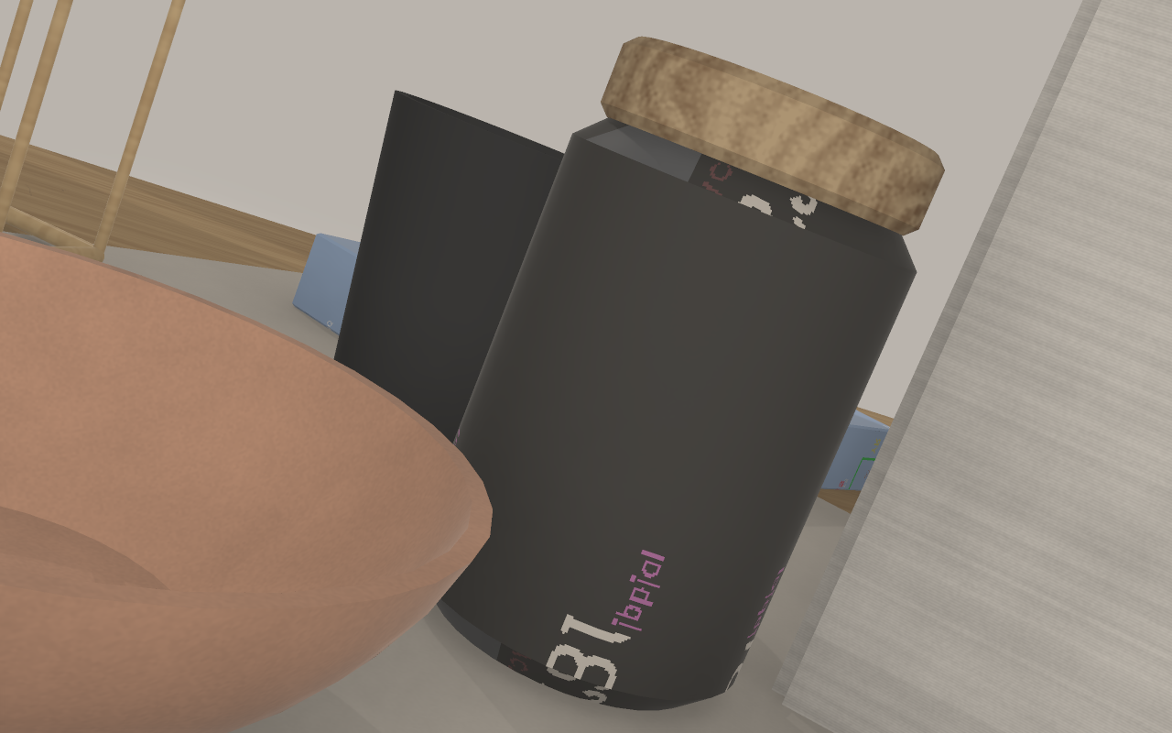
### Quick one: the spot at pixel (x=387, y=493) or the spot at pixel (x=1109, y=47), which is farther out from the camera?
My answer is the spot at pixel (x=1109, y=47).

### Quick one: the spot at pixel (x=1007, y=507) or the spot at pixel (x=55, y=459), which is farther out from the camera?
My answer is the spot at pixel (x=1007, y=507).

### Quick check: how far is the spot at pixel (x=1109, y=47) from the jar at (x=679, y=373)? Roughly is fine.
roughly 10 cm

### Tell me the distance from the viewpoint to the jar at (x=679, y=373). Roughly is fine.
I'd estimate 20 cm.

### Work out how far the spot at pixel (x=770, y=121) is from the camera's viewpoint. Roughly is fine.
Close to 20 cm.

